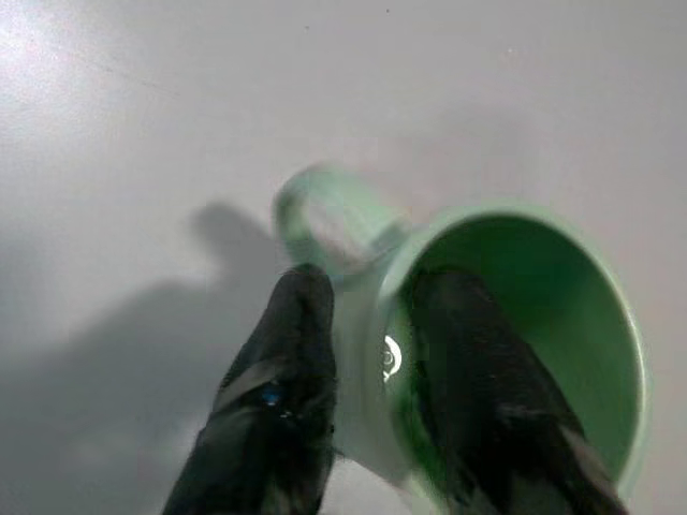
(1) Using depth, how far is the surface at (x=39, y=390) from the surface at (x=53, y=415), in metres? Just the number.
Solution: 0.010
(2) Depth estimate for the surface at (x=53, y=415), please. Measure in metres. Just the number.
Solution: 0.140
(3) Please compute the straight-line distance between the surface at (x=144, y=447) and the surface at (x=425, y=113). Measure in metres. Just the number.
Solution: 0.190
